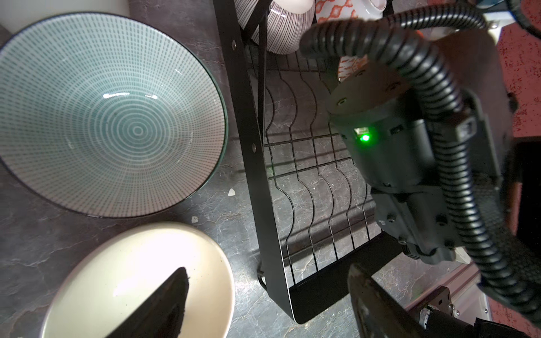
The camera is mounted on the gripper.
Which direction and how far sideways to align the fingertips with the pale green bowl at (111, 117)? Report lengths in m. 0.115 m to the left, roughly.
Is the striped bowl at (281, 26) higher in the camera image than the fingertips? Yes.
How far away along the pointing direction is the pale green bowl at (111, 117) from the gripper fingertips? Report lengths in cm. 8.3 cm ahead.
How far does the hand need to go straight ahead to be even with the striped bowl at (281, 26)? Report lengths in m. That'd be 0.210 m.
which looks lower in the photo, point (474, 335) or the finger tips In the photo, point (474, 335) appears lower than the finger tips.
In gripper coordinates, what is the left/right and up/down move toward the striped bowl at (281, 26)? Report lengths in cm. It's 1.9 cm to the right and 12.7 cm up.
